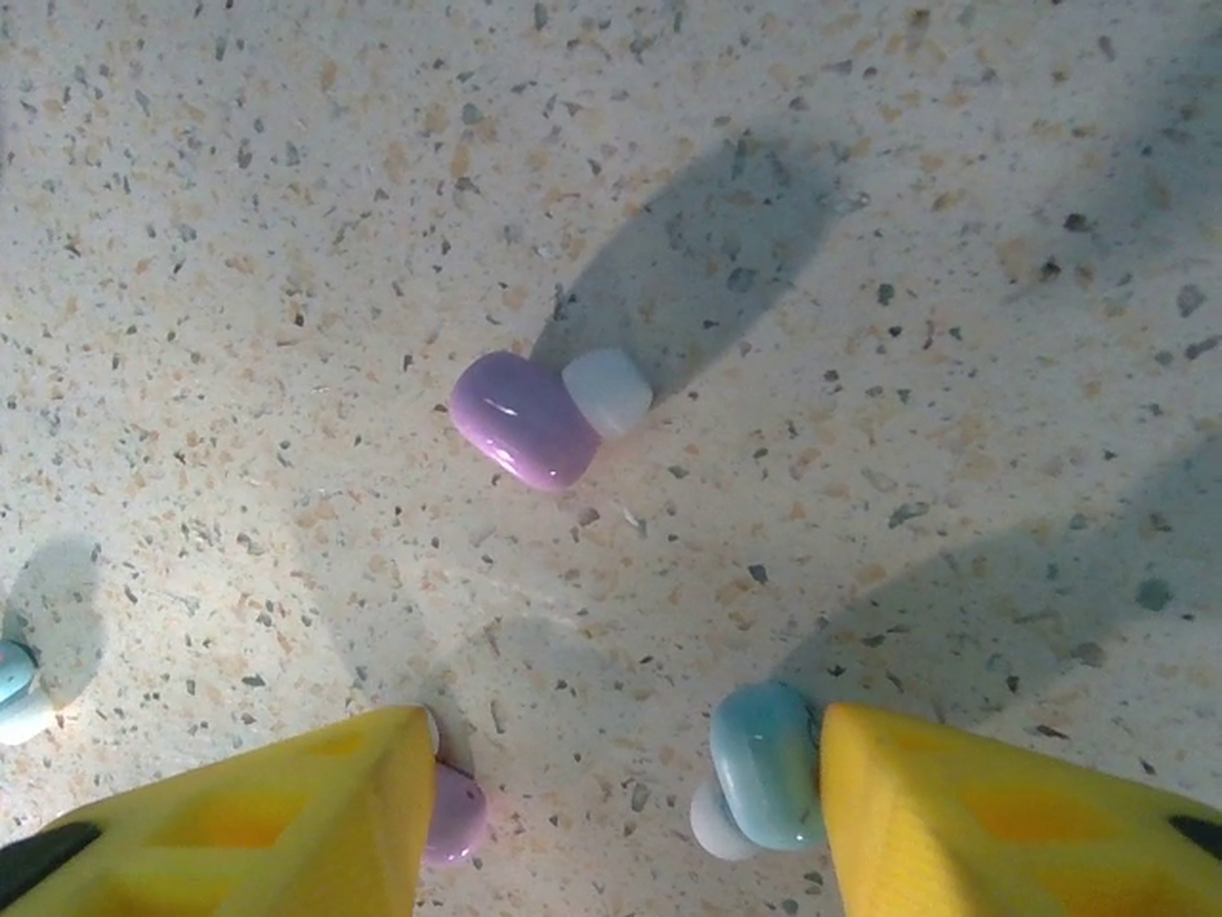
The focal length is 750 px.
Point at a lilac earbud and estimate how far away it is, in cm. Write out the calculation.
Pixel: (537, 421)
Opposite edges: (487, 456), (603, 350)
Size in the image = √((603 − 487)² + (456 − 350)²) = 157 px
True size ≈ 2.1 cm
Depth = focal length × true size ÷ size in the image = 750 × 2.1 ÷ 157 = 10.0 cm
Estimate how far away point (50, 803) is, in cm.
17.9
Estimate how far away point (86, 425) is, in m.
0.147
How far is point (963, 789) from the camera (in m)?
0.069
